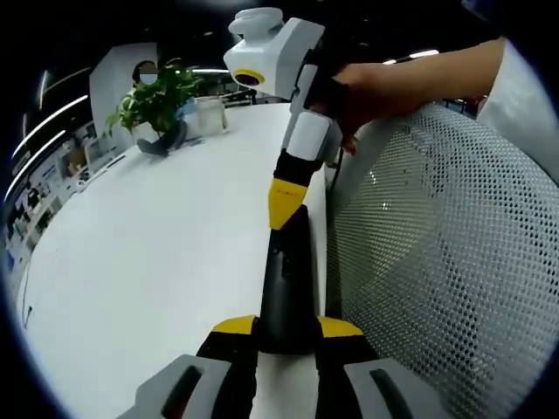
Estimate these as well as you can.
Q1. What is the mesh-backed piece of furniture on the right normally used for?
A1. Sitting on

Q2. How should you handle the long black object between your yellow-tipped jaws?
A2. Grip it gently and keep it steady

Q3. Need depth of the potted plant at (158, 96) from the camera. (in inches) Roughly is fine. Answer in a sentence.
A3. From where the picture was taken, the potted plant at (158, 96) is about 14 in away.

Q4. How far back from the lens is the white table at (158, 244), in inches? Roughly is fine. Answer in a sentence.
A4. The z-distance from the camera to the white table at (158, 244) is 7 in.

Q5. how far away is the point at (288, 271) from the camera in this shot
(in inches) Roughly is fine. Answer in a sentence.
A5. Seen from the camera, the point at (288, 271) lies at a depth of 5 in.

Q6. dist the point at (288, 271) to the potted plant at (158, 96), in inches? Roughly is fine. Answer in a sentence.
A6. As the crow flies, the point at (288, 271) to the potted plant at (158, 96) is 25 in.

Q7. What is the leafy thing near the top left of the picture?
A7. A green potted plant

